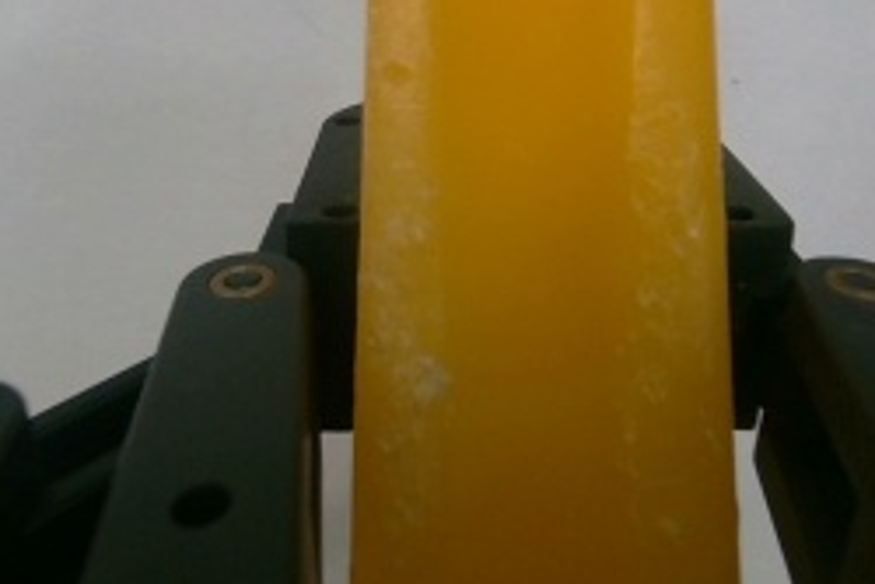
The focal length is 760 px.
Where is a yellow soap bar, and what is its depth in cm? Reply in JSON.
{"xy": [544, 365], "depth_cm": 6.9}
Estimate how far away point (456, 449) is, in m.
0.068
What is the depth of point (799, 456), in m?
0.075
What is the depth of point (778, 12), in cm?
19.7
